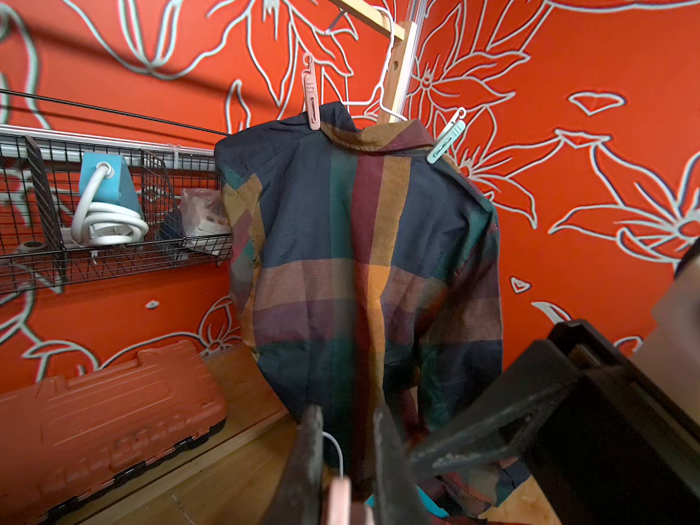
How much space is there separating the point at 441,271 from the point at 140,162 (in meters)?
0.458

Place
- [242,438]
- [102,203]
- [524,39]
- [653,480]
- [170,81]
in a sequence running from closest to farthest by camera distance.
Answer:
[653,480], [102,203], [170,81], [242,438], [524,39]

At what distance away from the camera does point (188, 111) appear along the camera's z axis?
459 mm

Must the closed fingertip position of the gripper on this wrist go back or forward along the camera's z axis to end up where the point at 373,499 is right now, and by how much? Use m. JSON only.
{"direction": "back", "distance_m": 0.035}

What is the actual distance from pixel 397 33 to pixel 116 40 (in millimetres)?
359

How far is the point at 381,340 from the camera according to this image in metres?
0.377

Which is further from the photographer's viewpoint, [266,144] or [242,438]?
[242,438]

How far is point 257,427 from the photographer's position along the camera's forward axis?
515mm

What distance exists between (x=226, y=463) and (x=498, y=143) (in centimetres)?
78.9

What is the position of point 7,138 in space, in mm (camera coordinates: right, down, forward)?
(-376, -127, 321)

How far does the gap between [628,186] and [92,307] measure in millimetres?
949

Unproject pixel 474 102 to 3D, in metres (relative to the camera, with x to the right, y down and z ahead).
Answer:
(0.299, -0.360, 0.696)

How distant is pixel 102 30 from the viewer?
358 mm

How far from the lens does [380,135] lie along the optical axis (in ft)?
1.146

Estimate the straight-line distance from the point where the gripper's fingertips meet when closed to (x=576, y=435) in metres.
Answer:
0.106

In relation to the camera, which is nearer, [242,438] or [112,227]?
[112,227]

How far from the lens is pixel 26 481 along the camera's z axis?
0.340 meters

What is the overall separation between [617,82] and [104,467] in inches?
38.47

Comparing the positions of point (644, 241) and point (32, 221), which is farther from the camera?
point (644, 241)

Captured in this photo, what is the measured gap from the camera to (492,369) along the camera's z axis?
1.281 feet

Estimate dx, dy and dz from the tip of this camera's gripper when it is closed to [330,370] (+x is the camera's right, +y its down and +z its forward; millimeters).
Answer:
(-27, 92, 317)

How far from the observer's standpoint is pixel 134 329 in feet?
1.737

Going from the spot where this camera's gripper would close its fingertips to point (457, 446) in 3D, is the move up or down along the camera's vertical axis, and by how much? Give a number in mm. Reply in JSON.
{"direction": "down", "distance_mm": 21}

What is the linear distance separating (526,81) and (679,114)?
10.23 inches

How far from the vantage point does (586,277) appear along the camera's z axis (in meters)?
0.599

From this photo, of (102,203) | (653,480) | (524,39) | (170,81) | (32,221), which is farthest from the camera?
(524,39)

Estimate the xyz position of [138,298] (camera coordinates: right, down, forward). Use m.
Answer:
(-0.369, 0.058, 0.516)
